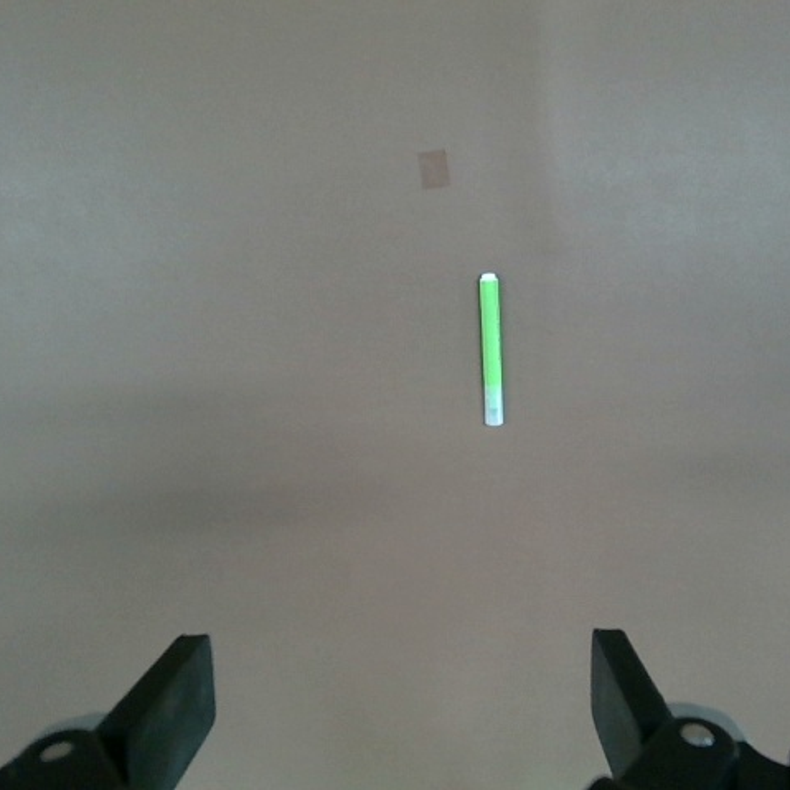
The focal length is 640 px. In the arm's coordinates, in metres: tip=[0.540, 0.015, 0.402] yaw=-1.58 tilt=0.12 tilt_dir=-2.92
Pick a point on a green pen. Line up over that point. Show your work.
Green pen: pixel (490, 282)
Spot straight below the gripper: (420, 378)
Offset right in the picture ≈ 0.062 m
Offset up in the picture ≈ 0.083 m
Picture right, in the arm's axes = (cos(yaw), sin(yaw)) = (cos(-1.58), sin(-1.58)) = (-0.009, -1.000)
Picture up, in the arm's axes = (-sin(yaw), cos(yaw)) = (1.000, -0.009)
Move = offset right · picture right + offset up · picture up = 0.062 · (-0.009, -1.000) + 0.083 · (1.000, -0.009) = (0.082, -0.063) m
Goal = tip + move = (0.540, 0.015) + (0.082, -0.063) = (0.622, -0.048) m
Length of the move = √(0.082² + (-0.063)²) = 0.103 m
Already lined up (within 0.02 m)? 0.103 ≥ 0.02, so no
